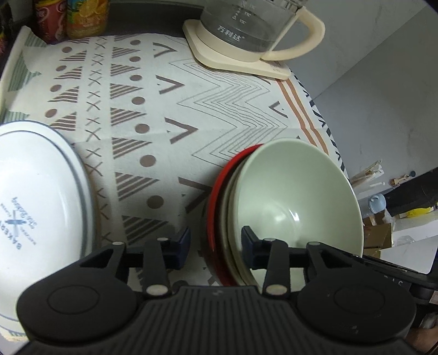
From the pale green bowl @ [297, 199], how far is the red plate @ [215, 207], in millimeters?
112 millimeters.
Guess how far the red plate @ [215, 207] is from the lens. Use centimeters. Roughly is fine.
14 centimeters.
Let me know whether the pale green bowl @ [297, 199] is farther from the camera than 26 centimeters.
Nope.
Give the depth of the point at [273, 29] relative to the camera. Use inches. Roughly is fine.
10 inches.
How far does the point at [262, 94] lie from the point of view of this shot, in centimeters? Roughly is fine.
34 centimeters.
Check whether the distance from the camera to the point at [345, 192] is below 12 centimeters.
Nope.
